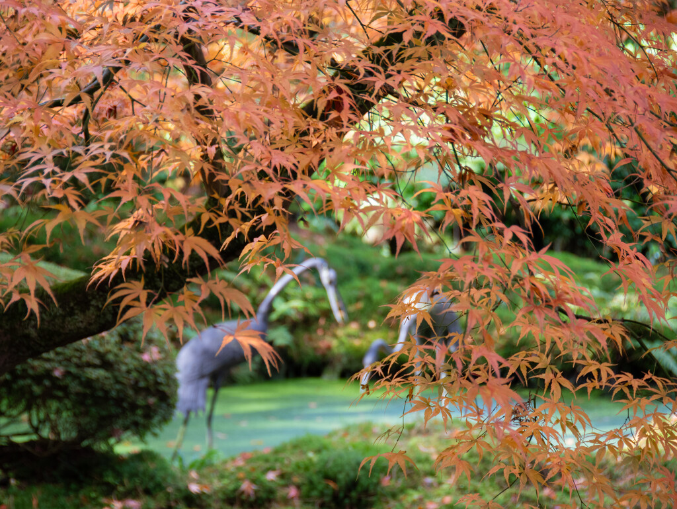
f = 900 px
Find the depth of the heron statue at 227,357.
493.5cm
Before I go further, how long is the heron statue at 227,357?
135.0cm
